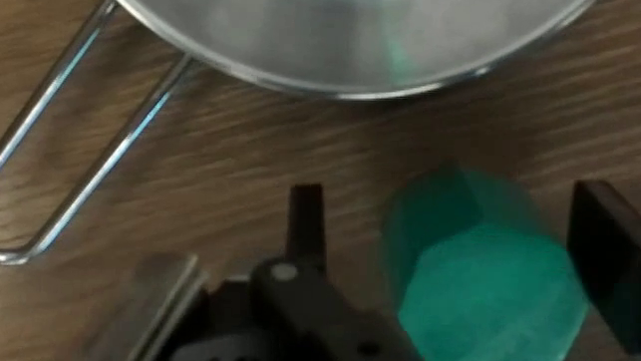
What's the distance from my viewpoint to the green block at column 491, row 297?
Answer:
140 mm
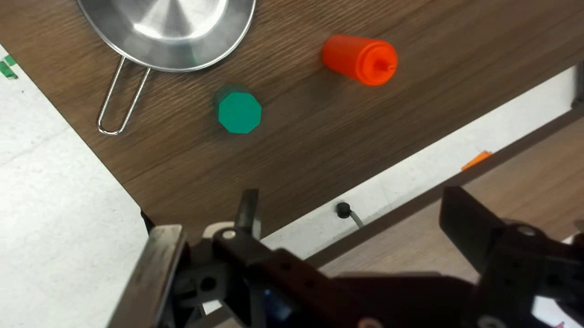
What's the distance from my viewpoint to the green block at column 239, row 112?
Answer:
285 mm
